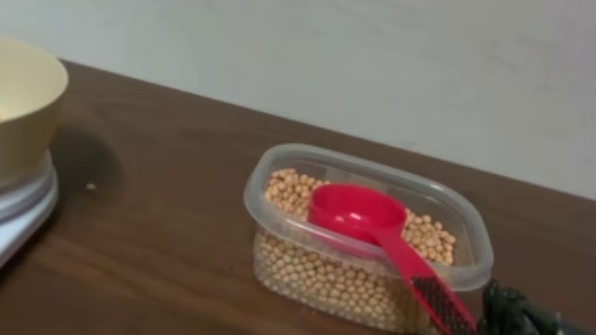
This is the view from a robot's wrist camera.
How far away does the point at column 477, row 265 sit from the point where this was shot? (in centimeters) ~32.5 cm
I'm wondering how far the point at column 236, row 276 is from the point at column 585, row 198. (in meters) ~0.473 m
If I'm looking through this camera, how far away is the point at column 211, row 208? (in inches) ~16.8 in
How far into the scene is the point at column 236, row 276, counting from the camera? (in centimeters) ~36.4 cm
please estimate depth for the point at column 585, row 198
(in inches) ~25.7 in
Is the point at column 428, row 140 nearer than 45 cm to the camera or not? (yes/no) no
